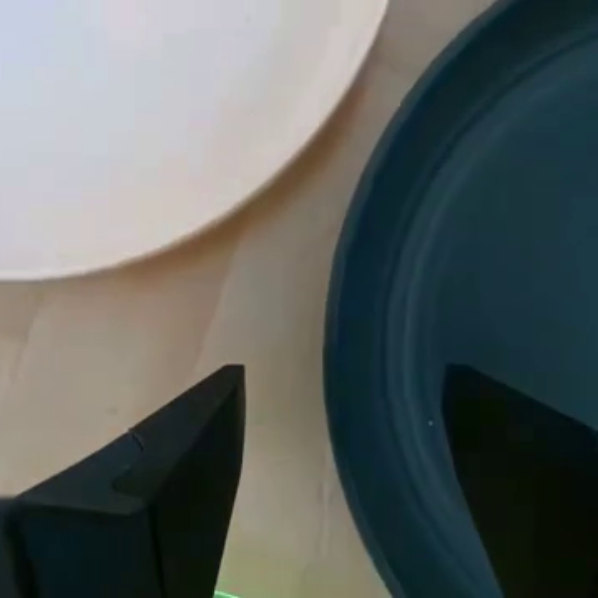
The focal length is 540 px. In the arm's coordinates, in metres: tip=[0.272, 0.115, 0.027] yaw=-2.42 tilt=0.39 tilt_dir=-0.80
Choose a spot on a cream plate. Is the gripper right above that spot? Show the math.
Cream plate: pixel (12, 138)
Where the gripper would land: (344, 391)
Gap right in the picture: about -0.086 m
Gap up in the picture: about 0.065 m
Picture right, in the arm's axes = (cos(yaw), sin(yaw)) = (cos(-2.42), sin(-2.42)) = (-0.751, -0.661)
Picture up, in the arm's axes = (-sin(yaw), cos(yaw)) = (0.661, -0.751)
Move = gap right * picture right + gap up * picture up = -0.086 * (-0.751, -0.661) + 0.065 * (0.661, -0.751) = (0.108, 0.008) m
Goal = tip + move = (0.272, 0.115) + (0.108, 0.008) = (0.380, 0.123) m
Length of the move = sqrt(0.108^2 + 0.008^2) = 0.108 m
Lined up (within 0.02 m)? 0.108 >= 0.02, so no
